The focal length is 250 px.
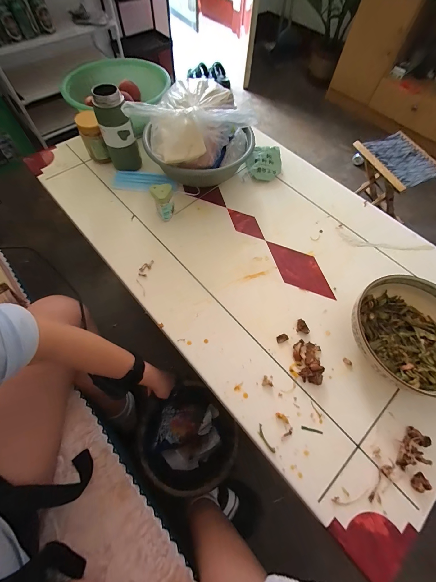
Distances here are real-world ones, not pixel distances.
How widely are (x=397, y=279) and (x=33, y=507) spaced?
0.747 meters

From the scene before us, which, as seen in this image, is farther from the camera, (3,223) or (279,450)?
(3,223)

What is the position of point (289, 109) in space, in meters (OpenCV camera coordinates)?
(0.437, -1.109, 1.520)

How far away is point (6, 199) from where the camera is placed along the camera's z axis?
46.22 inches

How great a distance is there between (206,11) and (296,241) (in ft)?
7.820

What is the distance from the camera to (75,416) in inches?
20.58

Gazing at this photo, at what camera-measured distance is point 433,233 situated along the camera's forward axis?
1.163 metres

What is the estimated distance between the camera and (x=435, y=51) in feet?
4.136

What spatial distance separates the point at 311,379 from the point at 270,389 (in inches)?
3.16

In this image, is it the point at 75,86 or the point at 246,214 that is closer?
the point at 246,214

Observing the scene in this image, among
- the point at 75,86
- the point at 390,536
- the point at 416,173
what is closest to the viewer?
the point at 390,536

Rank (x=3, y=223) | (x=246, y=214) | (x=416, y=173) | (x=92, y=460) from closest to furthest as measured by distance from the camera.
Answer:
1. (x=92, y=460)
2. (x=246, y=214)
3. (x=416, y=173)
4. (x=3, y=223)

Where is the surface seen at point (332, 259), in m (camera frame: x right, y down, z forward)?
(0.270, -0.074, 0.587)

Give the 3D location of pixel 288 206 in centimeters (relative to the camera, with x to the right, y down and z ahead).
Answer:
(18.8, -22.2, 65.7)

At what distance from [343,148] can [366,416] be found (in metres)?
1.490

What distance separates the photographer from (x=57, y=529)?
1.406ft

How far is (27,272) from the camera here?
3.427 feet

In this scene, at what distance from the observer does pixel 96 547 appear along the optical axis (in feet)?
1.378

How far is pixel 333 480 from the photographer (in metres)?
0.396

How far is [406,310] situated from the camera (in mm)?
505

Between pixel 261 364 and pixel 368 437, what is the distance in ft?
0.700

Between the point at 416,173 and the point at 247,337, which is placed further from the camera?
the point at 416,173

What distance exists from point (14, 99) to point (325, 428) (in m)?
1.813
